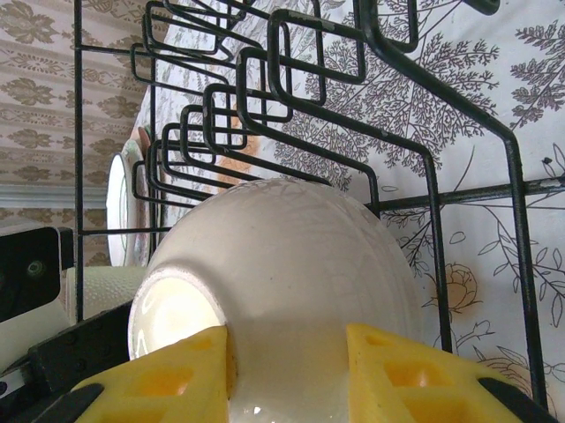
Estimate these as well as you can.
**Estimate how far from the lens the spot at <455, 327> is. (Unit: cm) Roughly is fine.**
It's roughly 14 centimetres from the lens.

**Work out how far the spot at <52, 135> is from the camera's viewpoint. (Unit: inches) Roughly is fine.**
Maybe 26 inches.

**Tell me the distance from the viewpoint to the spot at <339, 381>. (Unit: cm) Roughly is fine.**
It's roughly 9 centimetres from the lens.

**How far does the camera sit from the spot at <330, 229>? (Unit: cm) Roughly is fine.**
10 centimetres or so.

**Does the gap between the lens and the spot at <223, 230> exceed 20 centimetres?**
no

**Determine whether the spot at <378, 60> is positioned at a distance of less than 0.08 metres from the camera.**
no

